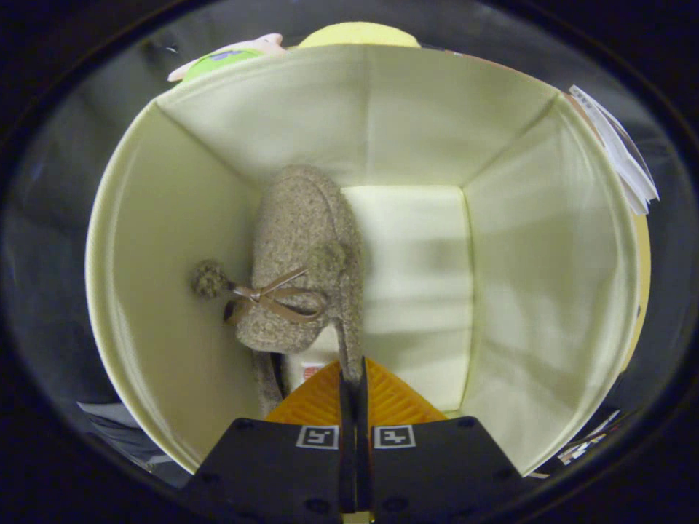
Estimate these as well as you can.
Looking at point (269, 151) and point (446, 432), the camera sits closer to point (446, 432).
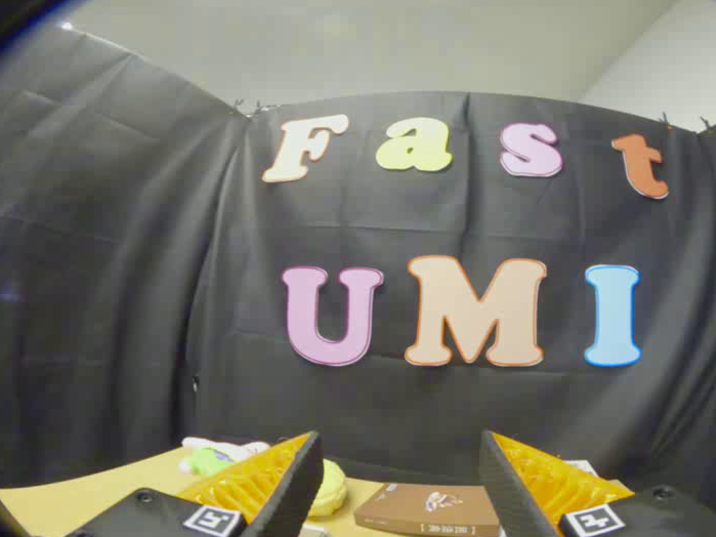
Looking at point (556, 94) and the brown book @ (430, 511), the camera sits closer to the brown book @ (430, 511).
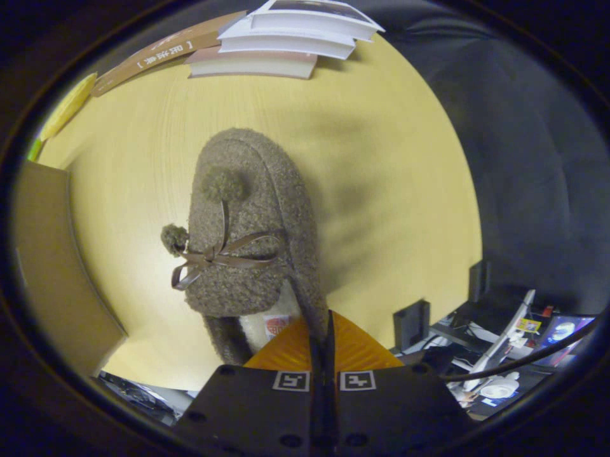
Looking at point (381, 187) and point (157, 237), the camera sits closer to point (157, 237).
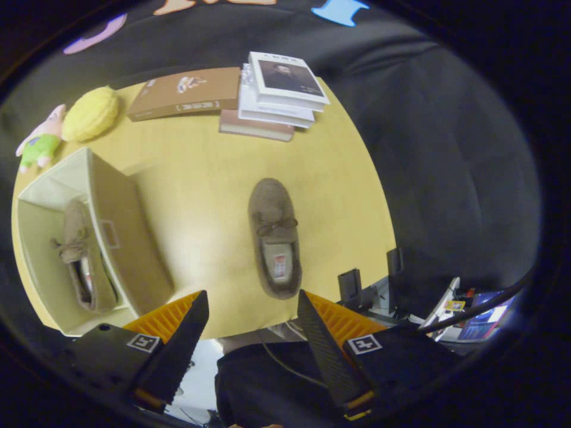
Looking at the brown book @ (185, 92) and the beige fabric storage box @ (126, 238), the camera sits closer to the beige fabric storage box.
